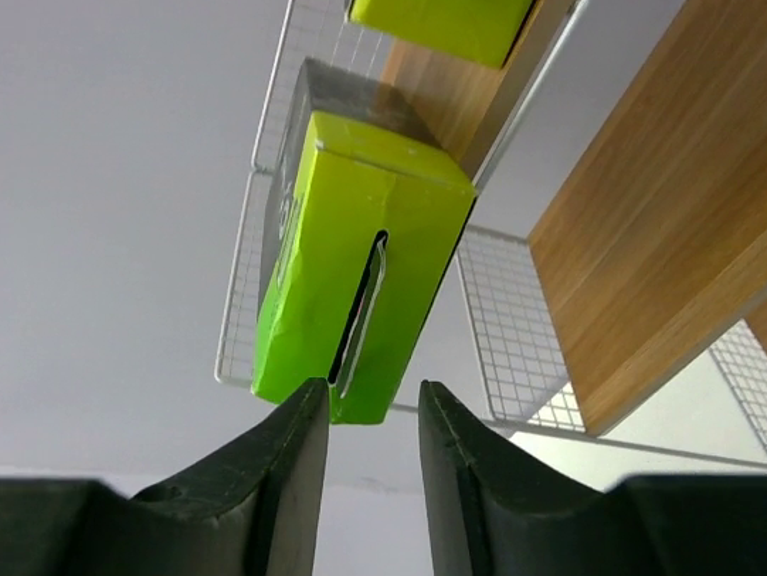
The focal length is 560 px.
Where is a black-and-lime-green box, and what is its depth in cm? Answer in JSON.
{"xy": [467, 19], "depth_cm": 17.0}
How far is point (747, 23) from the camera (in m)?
0.292
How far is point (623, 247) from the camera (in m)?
0.358
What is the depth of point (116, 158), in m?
0.475
